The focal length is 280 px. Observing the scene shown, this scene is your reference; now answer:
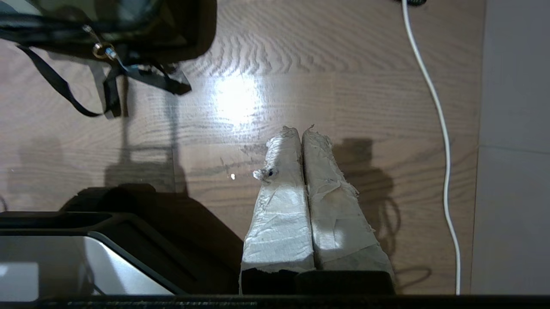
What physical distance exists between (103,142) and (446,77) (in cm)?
68.7

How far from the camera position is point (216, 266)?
531 mm

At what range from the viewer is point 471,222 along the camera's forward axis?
55.9 cm

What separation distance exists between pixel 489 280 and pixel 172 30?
28.40 inches

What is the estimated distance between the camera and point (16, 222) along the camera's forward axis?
1.107 feet

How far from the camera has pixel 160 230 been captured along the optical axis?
0.579 m

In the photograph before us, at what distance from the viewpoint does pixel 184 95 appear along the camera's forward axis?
54.3cm

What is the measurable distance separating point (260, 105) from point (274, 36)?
132 millimetres

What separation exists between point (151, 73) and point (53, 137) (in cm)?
24.9

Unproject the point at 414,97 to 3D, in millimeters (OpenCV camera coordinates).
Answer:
(264, -112, 529)

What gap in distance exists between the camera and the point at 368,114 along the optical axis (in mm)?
536

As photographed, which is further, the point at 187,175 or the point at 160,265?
the point at 187,175

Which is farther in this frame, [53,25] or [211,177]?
[211,177]

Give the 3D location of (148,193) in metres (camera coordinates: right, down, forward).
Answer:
(-0.264, 0.078, 0.569)

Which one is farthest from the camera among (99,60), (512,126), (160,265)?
(99,60)

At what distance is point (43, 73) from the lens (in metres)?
0.425

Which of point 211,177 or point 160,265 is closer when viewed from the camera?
point 160,265

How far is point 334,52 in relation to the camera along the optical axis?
525mm

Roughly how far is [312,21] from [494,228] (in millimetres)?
511

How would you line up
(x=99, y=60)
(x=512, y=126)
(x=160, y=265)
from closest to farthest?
(x=160, y=265), (x=512, y=126), (x=99, y=60)

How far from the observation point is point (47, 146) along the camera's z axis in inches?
22.26

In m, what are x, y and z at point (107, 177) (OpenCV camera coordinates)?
(-0.351, 0.044, 0.568)

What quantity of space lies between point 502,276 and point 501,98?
1.035 feet
